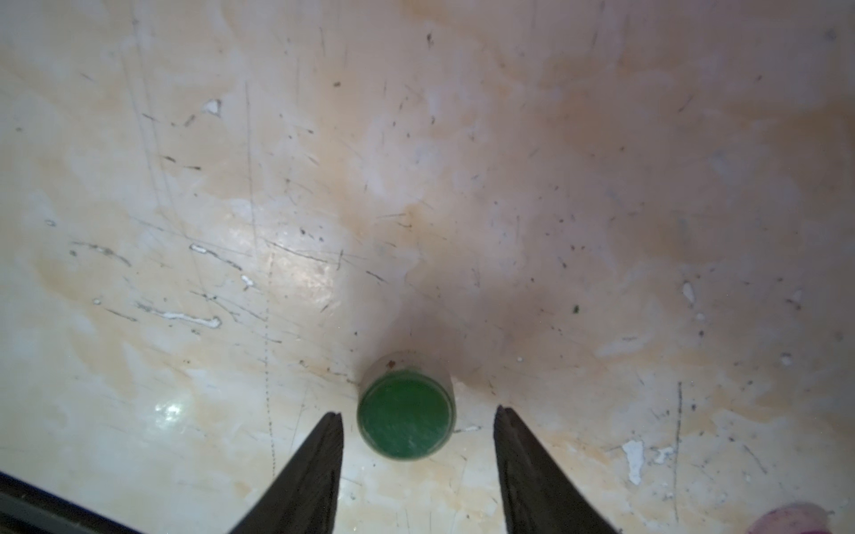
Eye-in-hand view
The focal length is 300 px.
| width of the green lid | 3 centimetres. |
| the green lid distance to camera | 10 centimetres. |
